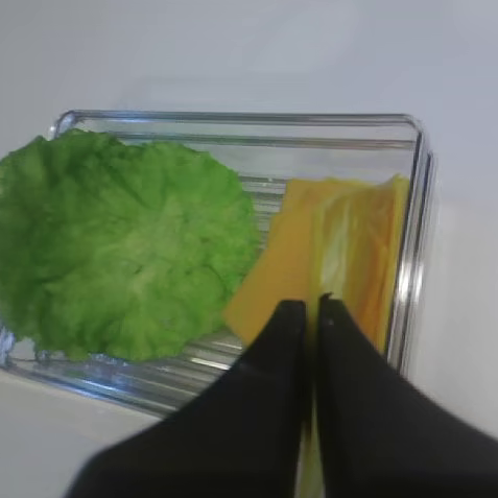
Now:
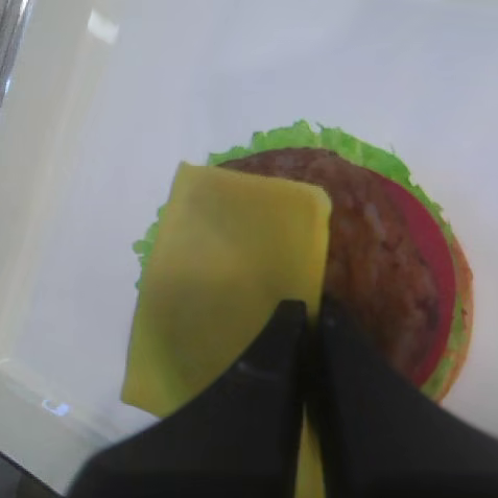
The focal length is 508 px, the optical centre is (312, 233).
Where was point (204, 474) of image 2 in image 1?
on the gripper
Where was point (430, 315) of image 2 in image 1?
out of view
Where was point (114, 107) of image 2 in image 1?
out of view
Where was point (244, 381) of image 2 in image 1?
on the gripper
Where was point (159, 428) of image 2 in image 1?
on the gripper
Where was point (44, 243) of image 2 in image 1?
out of view
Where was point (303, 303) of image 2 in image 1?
on the gripper
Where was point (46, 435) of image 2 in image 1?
out of view
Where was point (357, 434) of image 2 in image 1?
on the gripper
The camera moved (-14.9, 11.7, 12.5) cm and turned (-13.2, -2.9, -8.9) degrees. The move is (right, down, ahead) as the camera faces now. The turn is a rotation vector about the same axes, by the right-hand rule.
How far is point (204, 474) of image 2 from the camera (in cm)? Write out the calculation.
Same point in image 1: it moves with the camera, so can't triangulate
Depth by eye ≈ 5.1 cm
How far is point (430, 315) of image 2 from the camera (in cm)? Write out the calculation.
Same point in image 1: out of view, so can't triangulate
Depth by eye ≈ 13.8 cm
